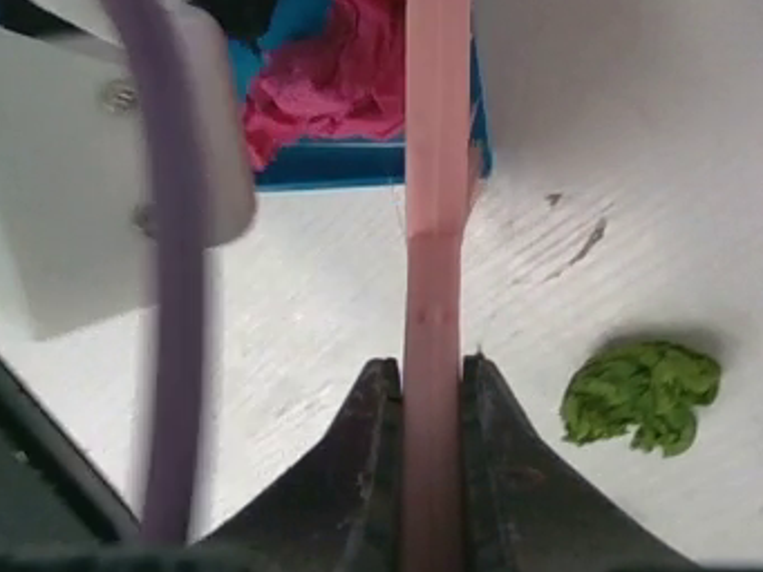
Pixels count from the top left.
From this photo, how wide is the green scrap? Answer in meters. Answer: 0.039 m
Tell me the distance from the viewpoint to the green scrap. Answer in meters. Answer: 0.277 m
